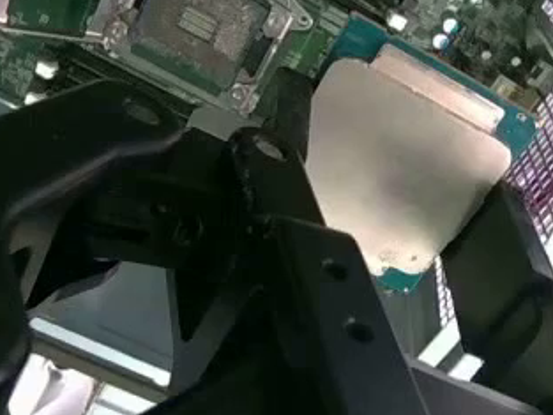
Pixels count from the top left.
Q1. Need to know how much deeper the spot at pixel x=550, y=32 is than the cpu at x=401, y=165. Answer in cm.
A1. 16.1

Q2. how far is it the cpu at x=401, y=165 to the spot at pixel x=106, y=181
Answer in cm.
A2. 6.5

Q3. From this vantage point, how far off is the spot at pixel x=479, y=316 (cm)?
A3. 13.2

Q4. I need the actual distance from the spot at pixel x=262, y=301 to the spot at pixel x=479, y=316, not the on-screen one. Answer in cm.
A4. 6.1

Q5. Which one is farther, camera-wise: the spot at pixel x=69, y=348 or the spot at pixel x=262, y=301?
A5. spot at pixel x=69, y=348

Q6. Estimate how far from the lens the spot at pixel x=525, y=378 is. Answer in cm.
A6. 10.6

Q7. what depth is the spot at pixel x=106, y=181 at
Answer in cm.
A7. 9.8

